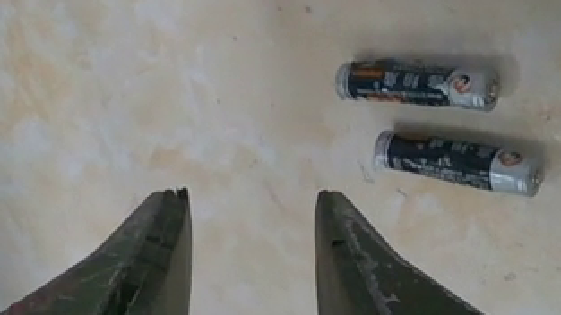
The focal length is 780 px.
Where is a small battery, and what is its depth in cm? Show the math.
Pixel: (483, 165)
Endpoints: (375, 145), (542, 178)
Span in the image = sqrt((542 - 375)^2 + (178 - 145)^2) = 170 px
Physical span ≈ 4.3 cm
Distance = focal length * physical span / span in the image = 780 * 4.3 / 170 = 19.7 cm
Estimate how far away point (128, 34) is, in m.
0.269
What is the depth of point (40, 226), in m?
0.356
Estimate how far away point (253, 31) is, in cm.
23.0
